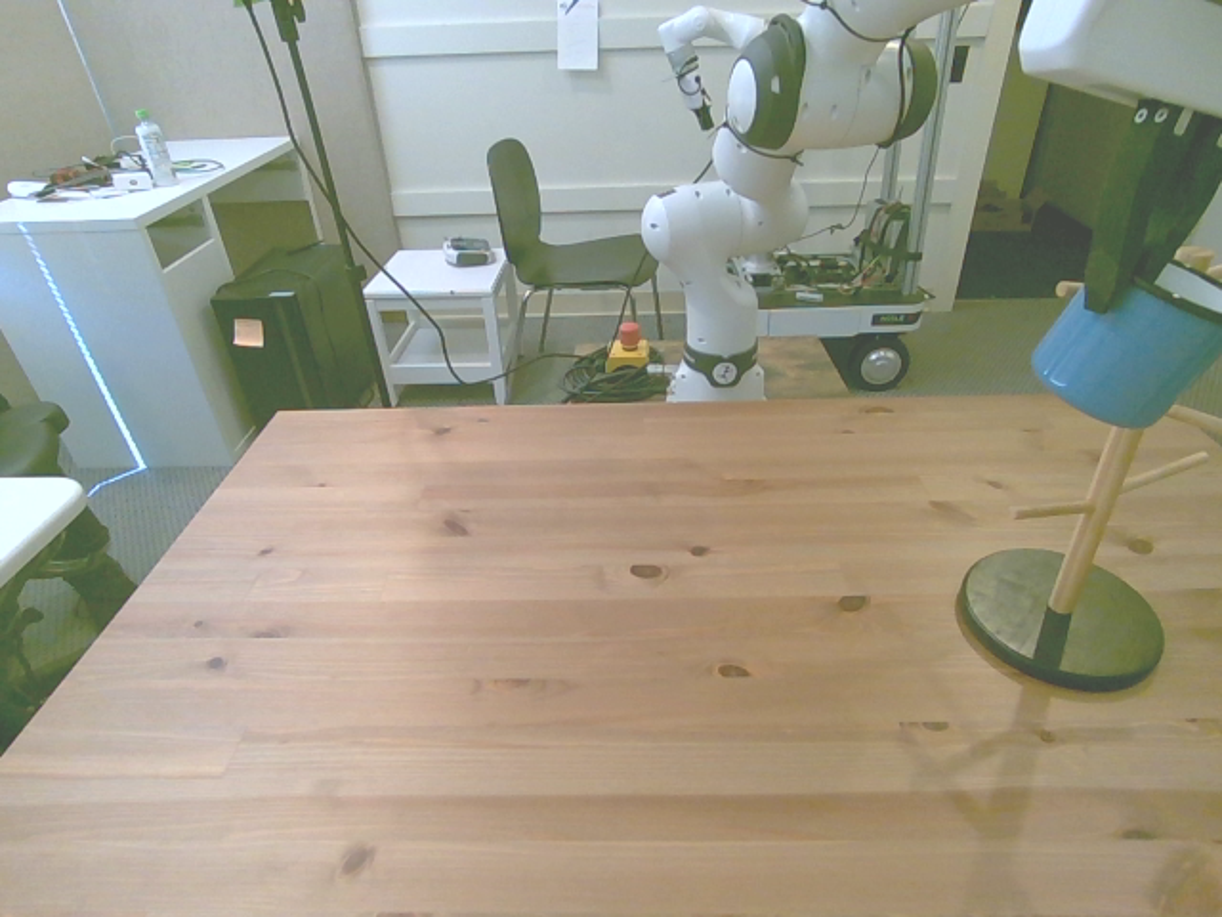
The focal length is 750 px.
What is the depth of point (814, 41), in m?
0.714
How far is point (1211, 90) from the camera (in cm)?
35.9
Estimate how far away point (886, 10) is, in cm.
64.0
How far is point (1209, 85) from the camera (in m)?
0.357
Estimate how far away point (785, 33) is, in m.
0.713
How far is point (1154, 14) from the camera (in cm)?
34.0
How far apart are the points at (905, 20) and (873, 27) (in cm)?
3.4
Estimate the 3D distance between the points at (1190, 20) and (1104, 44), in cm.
4.3
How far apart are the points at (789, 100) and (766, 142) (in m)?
0.051
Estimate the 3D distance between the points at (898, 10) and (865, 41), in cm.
6.7
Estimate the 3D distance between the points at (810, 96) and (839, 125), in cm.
4.6
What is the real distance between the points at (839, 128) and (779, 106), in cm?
7.3
